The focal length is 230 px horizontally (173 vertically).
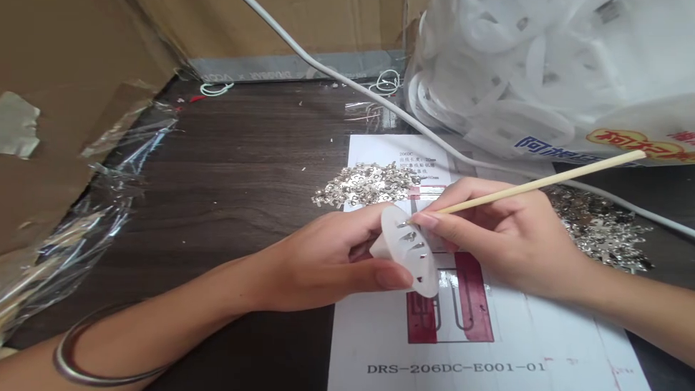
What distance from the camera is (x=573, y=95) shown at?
102mm

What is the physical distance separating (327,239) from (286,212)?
0.319ft

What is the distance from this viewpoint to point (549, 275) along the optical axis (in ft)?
0.33

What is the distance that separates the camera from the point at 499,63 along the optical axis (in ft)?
0.40

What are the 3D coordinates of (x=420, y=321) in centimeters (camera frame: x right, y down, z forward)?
(5.3, 12.2, 15.3)

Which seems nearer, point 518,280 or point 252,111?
point 518,280

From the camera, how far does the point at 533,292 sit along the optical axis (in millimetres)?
109

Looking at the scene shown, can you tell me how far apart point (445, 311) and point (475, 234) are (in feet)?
0.30

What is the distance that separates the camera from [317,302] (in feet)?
0.42

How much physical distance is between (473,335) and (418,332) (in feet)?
0.13

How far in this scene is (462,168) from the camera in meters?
0.21

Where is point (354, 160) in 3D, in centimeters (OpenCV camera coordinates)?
(0.9, -4.8, 23.5)

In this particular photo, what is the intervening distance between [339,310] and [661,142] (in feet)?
0.81

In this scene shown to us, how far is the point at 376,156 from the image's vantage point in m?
0.23

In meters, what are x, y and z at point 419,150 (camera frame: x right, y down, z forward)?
(0.076, -0.063, 0.228)

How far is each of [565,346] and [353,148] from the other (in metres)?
0.28

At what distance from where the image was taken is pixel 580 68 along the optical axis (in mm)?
92

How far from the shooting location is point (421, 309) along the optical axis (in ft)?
0.51

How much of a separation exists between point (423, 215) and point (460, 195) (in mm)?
28
